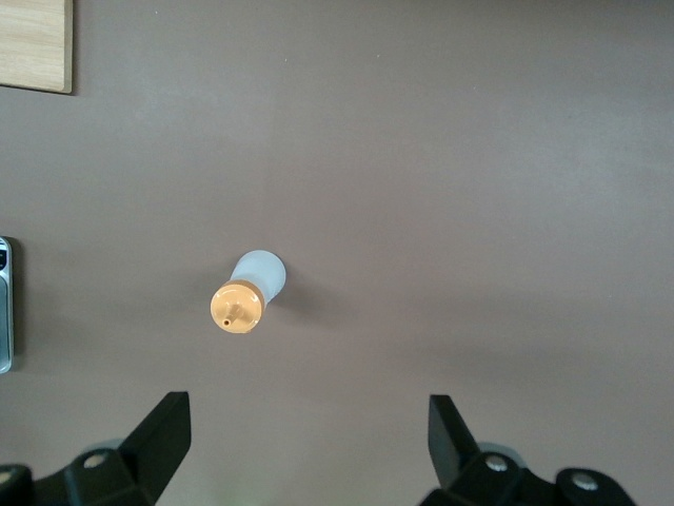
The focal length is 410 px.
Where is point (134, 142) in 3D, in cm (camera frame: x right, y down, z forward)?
(-27.7, -15.1, 54.6)

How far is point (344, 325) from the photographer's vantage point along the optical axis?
585 mm

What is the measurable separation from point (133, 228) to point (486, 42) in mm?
531

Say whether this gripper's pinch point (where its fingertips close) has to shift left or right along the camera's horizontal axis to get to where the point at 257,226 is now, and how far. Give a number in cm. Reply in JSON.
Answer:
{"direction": "left", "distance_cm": 10.3}

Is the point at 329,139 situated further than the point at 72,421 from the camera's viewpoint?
No

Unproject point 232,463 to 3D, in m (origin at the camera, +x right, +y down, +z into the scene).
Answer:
(-0.168, 0.325, 0.631)

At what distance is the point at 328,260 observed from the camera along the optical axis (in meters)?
0.57

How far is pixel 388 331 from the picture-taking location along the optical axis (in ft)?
1.92

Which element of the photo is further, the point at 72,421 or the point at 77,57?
the point at 72,421

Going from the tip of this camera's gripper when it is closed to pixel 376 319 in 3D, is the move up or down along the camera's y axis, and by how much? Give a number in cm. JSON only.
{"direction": "down", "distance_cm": 3.3}

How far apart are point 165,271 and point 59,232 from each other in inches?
6.26

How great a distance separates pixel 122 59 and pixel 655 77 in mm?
687

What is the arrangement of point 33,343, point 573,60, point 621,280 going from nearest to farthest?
point 573,60
point 621,280
point 33,343

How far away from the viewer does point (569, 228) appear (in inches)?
21.76

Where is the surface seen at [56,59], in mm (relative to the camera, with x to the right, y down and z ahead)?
(-360, -248, 512)

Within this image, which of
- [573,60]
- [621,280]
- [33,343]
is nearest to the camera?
[573,60]

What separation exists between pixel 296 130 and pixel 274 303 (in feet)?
0.79

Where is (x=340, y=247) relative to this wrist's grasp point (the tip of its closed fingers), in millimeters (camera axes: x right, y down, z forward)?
(12, -70, 401)

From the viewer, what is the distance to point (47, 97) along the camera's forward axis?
0.54 m

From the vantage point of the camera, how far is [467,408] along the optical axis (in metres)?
0.60

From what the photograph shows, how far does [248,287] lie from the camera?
419 mm

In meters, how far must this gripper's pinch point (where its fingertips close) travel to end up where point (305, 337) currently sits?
0.43

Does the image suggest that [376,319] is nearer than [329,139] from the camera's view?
No

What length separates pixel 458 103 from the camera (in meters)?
0.53

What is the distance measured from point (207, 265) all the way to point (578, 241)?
51.5 cm

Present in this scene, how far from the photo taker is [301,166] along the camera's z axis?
0.55m

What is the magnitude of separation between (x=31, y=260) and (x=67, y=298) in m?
0.07
